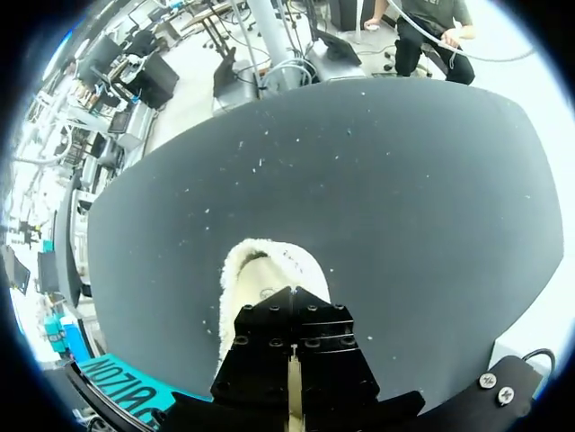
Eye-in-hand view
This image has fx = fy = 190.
> distance from camera to the surface at [429, 243]?
(A) 14 cm (B) 9 cm (C) 22 cm
(A)
> Is the surface at [369, 89] further away from the camera than the shoe at [260, 275]?
(A) No (B) Yes
(B)
> I'm trying to tell which is farther from the camera, the surface at [194, 193] or the surface at [424, 224].
(A) the surface at [424, 224] (B) the surface at [194, 193]
(B)
> What's the distance to the surface at [358, 167] from the camera position?
(A) 10 cm (B) 48 cm (C) 28 cm (D) 17 cm
(D)
> What depth would a depth sensor at the camera report for the surface at [311, 225]?
(A) 36 cm (B) 76 cm (C) 161 cm (D) 17 cm
(D)
> Does the gap between the lens and the surface at [445, 159] exceed 30 cm?
(A) Yes (B) No
(B)
> What's the spatial distance between the surface at [424, 224] and the shoe at [260, 275]?
(A) 15 cm (B) 26 cm (C) 9 cm
(A)
